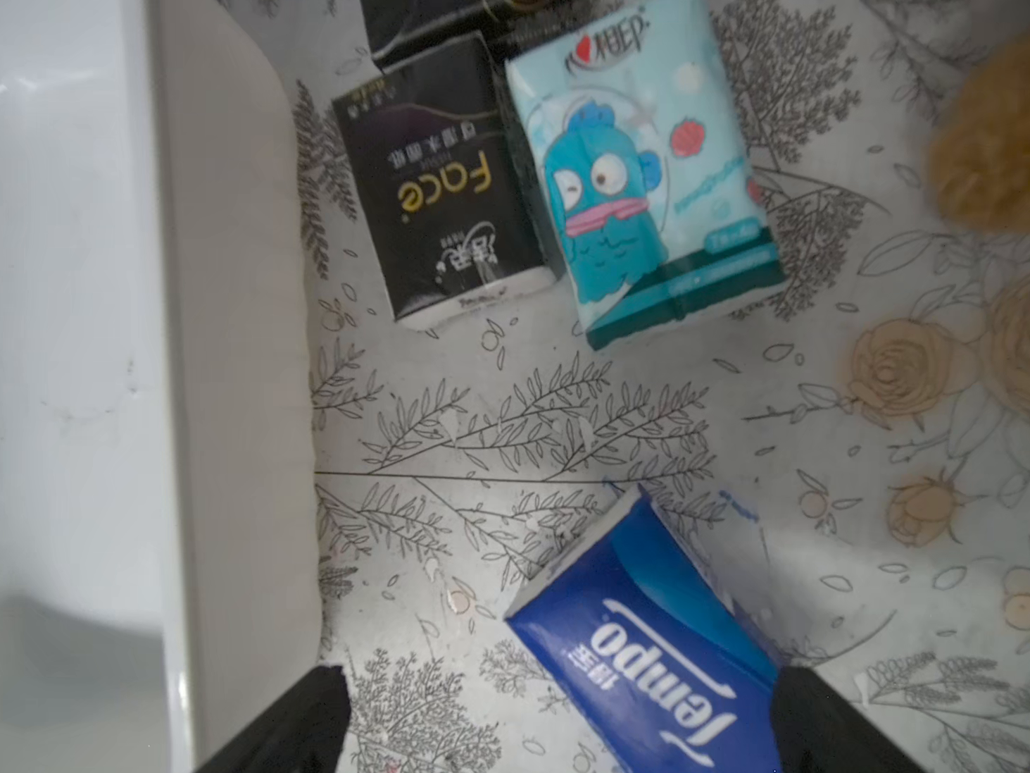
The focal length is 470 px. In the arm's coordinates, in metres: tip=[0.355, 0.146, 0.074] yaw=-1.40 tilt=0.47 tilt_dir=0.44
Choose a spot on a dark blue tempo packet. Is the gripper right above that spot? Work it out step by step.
Dark blue tempo packet: at (619, 618)
Where the gripper would land: (579, 622)
Gap right in the picture ≈ 0.011 m
Gap up in the picture ≈ 0.002 m
Picture right, in the arm's axes = (cos(yaw), sin(yaw)) = (cos(-1.40), sin(-1.40)) = (0.170, -0.985)
Picture up, in the arm's axes = (-sin(yaw), cos(yaw)) = (0.985, 0.170)
Move = gap right × picture right + gap up × picture up = 0.011 × (0.170, -0.985) + 0.002 × (0.985, 0.170) = (0.004, -0.010) m
Target = tip + move = (0.355, 0.146) + (0.004, -0.010) = (0.359, 0.136) m
Distance to move = √(0.004² + (-0.010)²) = 0.011 m
Lined up (within 0.02 m)? 0.011 < 0.02, so yes
